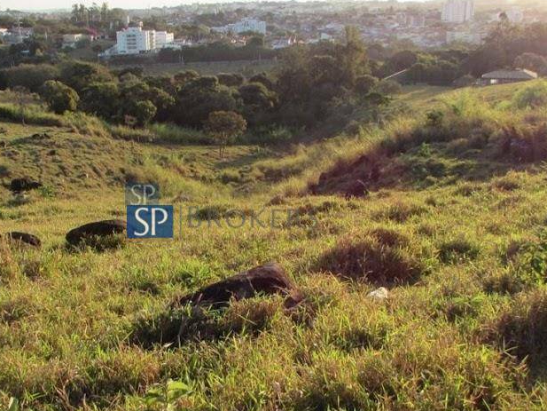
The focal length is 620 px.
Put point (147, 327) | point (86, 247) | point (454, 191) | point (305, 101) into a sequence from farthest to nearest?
1. point (305, 101)
2. point (454, 191)
3. point (86, 247)
4. point (147, 327)

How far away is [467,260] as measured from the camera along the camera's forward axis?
4.86 m

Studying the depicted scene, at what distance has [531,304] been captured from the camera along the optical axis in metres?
3.35

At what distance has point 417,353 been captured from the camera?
2.78m

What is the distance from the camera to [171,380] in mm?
2628

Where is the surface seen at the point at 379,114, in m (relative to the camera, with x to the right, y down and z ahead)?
(4.07, -3.55, 24.58)

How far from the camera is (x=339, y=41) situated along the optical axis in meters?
36.8

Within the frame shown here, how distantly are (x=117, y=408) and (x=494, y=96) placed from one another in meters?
19.2

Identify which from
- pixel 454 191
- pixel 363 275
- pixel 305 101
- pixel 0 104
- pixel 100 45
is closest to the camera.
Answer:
pixel 363 275

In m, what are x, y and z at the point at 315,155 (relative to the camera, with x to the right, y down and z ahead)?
(1.23, -1.51, 19.04)

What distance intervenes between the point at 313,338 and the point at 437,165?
8.35 m

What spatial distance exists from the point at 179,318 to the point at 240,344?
0.55 meters

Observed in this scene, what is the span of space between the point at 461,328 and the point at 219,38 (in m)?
68.8

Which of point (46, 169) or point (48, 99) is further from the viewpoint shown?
point (48, 99)

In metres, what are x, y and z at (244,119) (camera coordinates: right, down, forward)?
(-1.34, -3.89, 27.84)

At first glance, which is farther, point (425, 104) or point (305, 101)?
point (305, 101)

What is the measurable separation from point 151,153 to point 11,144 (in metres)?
4.99

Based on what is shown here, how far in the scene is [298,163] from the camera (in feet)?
61.4

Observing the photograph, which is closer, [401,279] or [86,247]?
[401,279]

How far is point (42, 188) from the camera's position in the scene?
49.1 ft

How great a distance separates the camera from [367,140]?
47.1 feet

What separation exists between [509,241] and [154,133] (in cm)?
2201

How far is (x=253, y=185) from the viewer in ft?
55.8
